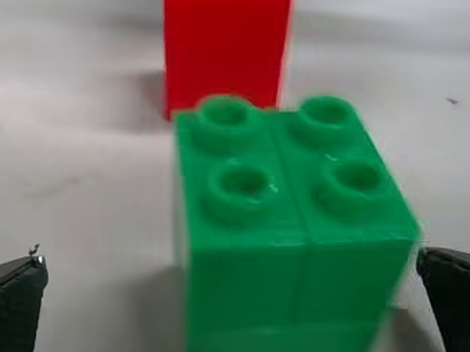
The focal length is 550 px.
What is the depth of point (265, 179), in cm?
8.2
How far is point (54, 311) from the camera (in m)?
0.106
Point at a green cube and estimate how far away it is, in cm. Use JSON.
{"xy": [290, 234], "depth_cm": 7.6}
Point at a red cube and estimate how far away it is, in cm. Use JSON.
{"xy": [226, 21], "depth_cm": 14.0}
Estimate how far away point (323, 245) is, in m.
0.076
